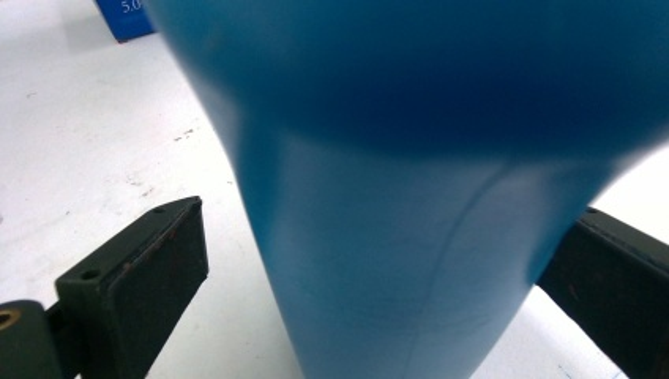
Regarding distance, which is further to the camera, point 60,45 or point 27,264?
point 60,45

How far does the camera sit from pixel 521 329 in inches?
6.23

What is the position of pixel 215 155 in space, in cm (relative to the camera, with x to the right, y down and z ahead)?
(-8.3, -2.3, 24.0)

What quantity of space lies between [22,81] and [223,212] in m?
0.270

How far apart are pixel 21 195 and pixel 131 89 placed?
0.123 metres

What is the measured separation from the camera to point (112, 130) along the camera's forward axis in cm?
26.3

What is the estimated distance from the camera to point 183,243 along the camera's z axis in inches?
3.21

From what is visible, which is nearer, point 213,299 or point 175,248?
point 175,248

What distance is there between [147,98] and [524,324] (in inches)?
12.27

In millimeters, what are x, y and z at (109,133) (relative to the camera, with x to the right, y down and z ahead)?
(-171, -42, 260)

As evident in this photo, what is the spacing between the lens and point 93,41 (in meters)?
0.363

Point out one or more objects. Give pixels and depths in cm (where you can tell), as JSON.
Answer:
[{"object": "bottle", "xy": [395, 237]}, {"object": "box", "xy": [125, 19], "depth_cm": 34.4}]

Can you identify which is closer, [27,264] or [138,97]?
[27,264]

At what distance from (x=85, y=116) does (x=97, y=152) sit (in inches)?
2.10

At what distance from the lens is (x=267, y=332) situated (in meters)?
0.160

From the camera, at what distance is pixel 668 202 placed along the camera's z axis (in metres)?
0.204

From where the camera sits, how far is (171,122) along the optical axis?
0.266 m

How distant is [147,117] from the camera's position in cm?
27.1
